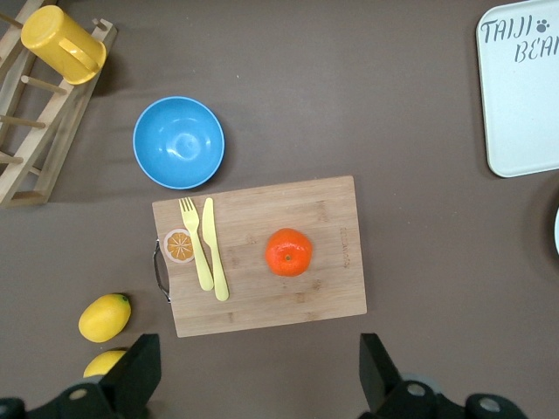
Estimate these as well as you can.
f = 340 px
Prompt: How far ahead along the tool axis is the orange at [288, 248] from the TCP? Measure in cm. Leave out the unit.
Response: 33.3

Prompt: Along the gripper frame's vertical axis, how far is the yellow plastic fork from where the gripper points? Measure in cm.
Response: up: 1.7

Prompt: How far ahead of the fingertips is the yellow plastic fork, measured along the gripper's pointing direction? Measure in cm. Leave out the unit.
Response: 38.3

